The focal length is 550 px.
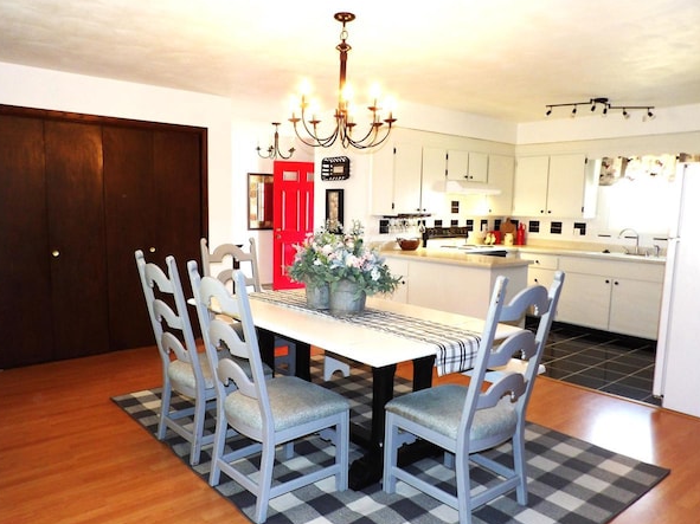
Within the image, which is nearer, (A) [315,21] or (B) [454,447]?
(B) [454,447]

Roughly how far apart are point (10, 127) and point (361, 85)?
9.04 feet

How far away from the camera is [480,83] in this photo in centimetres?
448

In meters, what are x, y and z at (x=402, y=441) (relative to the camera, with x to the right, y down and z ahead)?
(0.24, 0.84, 2.55)

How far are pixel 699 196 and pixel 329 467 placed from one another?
9.30 ft

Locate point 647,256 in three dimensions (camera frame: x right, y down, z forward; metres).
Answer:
(3.13, -0.06, 5.79)

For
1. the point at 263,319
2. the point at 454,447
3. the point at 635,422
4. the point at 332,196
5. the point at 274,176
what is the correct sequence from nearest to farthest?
the point at 454,447 → the point at 263,319 → the point at 635,422 → the point at 332,196 → the point at 274,176

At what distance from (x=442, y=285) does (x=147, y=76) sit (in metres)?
3.08

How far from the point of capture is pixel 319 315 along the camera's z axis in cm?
287

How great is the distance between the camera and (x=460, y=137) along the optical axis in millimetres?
6075

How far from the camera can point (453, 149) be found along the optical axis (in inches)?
236

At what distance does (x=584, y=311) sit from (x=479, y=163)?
2.00 meters

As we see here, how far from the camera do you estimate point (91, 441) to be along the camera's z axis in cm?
301

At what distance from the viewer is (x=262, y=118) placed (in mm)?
6101

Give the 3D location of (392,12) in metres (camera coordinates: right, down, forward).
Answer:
(0.22, -1.28, 2.82)

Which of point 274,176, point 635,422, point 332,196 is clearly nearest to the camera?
point 635,422

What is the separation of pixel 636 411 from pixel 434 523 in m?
2.05

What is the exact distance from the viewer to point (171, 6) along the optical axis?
273cm

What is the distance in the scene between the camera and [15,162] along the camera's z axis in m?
4.15

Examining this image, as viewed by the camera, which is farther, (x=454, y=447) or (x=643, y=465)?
(x=643, y=465)

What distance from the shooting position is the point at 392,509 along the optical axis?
2.39 meters

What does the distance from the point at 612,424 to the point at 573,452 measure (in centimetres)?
58
